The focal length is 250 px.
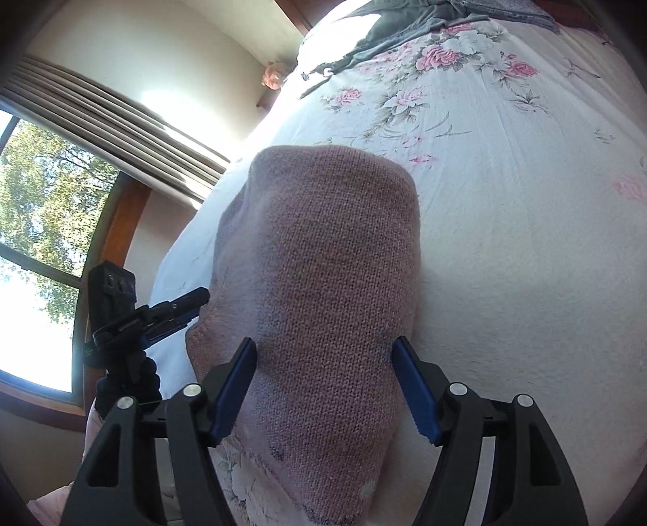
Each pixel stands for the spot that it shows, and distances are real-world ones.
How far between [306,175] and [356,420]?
12.6 centimetres

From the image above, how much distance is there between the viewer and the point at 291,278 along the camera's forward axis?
4.56 inches

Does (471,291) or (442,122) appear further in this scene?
(442,122)

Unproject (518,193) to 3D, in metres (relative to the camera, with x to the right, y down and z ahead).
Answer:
(0.220, -0.091, 0.202)

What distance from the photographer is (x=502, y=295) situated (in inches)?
5.56

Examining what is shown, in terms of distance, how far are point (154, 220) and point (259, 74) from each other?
133.8 centimetres

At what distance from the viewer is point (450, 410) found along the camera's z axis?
0.216 feet

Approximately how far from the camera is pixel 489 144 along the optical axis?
27.6cm

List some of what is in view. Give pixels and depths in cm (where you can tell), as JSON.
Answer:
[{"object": "window", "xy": [36, 202]}, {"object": "bed", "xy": [525, 263], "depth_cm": 14.1}]

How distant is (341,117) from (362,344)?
2.156 ft

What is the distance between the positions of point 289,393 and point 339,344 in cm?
3.4

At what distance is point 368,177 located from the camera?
12.3cm

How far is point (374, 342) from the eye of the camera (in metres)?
0.110

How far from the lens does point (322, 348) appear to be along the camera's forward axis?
4.27 inches

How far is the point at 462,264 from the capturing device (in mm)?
175

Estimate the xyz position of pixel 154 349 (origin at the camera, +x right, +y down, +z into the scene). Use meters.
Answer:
(-0.430, 0.189, 0.504)

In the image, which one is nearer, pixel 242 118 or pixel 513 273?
pixel 513 273

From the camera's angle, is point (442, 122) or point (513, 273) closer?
point (513, 273)
